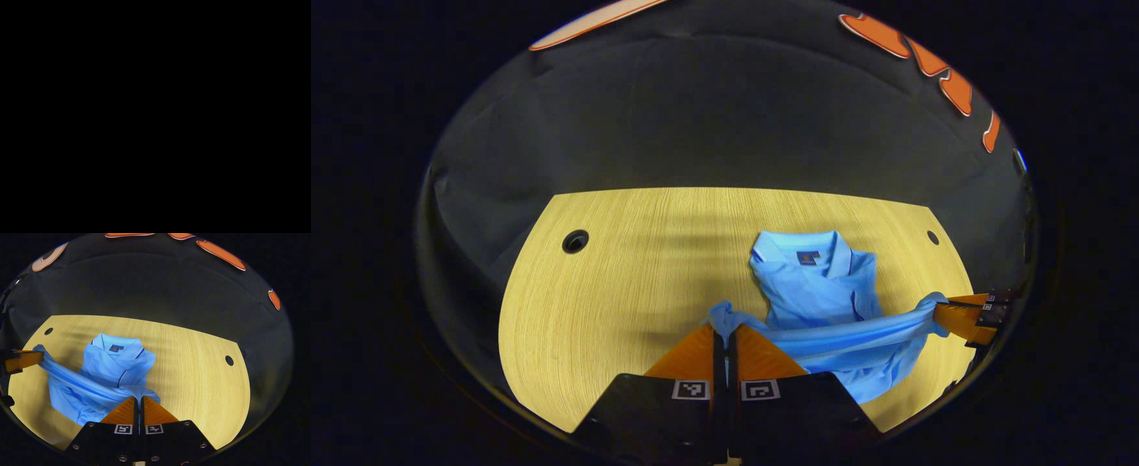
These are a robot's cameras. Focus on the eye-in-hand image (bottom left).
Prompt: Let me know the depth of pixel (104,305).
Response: Close to 13.1 in.

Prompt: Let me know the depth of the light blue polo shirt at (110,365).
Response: Close to 9.8 in.

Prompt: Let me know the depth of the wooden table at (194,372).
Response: Close to 11.9 in.

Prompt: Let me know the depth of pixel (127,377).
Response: Close to 9.7 in.

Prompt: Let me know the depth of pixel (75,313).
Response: Close to 14.5 in.

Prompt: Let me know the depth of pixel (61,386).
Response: Close to 5.6 in.

